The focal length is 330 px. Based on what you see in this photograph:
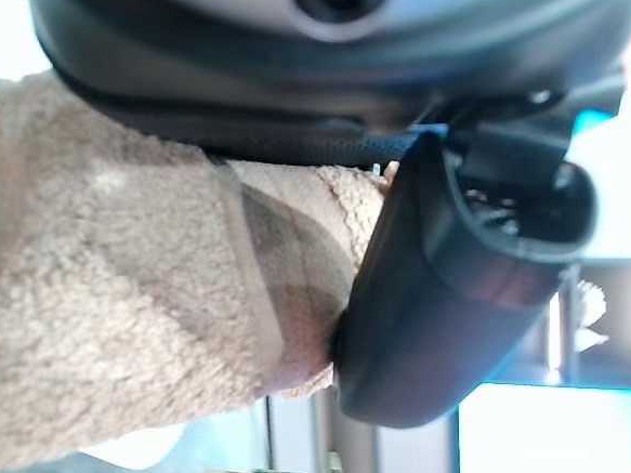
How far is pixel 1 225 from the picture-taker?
6.7 centimetres

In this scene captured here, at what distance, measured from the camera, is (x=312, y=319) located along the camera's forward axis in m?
0.076

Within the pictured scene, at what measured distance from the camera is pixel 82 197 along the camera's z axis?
7.2 centimetres

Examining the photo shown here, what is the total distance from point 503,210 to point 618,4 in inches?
1.09

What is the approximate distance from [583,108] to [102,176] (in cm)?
9.0

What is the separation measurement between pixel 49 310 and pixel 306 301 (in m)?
0.051

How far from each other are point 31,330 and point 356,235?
73mm

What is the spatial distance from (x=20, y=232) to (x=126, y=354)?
0.105ft

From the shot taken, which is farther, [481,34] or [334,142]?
[334,142]

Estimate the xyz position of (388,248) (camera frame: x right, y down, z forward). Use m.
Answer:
(0.013, 0.002, 0.060)

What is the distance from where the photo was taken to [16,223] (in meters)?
0.068

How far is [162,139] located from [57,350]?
1.86 inches

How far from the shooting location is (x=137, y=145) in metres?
0.075

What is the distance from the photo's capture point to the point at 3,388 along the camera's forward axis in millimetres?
61

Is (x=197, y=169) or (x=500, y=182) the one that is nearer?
(x=500, y=182)

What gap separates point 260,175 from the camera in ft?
0.255

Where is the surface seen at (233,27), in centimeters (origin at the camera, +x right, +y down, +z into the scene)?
(-1.1, -2.8, 4.5)

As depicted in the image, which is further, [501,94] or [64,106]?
[64,106]

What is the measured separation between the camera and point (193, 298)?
7.2 centimetres

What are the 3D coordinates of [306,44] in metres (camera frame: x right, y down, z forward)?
(-0.001, -0.026, 0.046)

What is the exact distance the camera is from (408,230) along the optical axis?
5.5 centimetres
